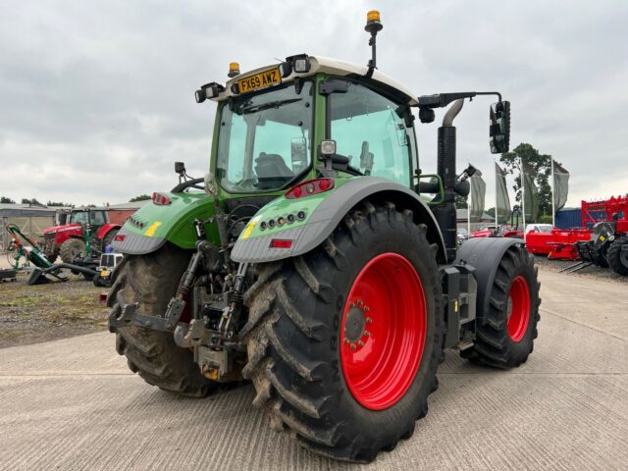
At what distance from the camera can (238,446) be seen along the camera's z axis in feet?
8.44

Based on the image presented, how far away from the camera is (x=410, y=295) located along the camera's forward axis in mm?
2947

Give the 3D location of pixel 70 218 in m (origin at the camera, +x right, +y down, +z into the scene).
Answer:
(-8.79, -0.62, 17.36)

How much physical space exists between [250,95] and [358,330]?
1.81m

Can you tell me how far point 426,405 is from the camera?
9.20ft

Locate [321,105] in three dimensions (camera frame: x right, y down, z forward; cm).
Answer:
(5, -80, 297)

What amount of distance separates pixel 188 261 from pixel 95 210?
14.6 meters

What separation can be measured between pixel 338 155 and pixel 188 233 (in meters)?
1.08

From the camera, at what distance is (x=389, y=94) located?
140 inches

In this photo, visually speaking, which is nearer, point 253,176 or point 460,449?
point 460,449

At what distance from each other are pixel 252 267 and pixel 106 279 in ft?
27.7

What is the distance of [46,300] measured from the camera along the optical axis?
8781mm

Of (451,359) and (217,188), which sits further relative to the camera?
(451,359)

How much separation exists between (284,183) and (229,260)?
2.03 feet

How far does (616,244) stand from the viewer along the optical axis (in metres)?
11.6

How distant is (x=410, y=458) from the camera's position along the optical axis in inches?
95.3

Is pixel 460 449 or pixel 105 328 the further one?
pixel 105 328

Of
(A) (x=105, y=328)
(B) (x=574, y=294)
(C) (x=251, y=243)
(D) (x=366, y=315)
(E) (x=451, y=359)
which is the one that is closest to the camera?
(C) (x=251, y=243)

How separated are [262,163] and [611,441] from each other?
2.61m

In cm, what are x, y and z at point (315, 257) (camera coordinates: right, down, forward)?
(1, 11, 234)

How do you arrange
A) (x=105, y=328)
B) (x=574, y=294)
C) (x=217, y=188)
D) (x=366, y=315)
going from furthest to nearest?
1. (x=574, y=294)
2. (x=105, y=328)
3. (x=217, y=188)
4. (x=366, y=315)

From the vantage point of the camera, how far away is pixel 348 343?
2.68 metres

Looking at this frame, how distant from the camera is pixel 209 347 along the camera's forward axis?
2596 mm
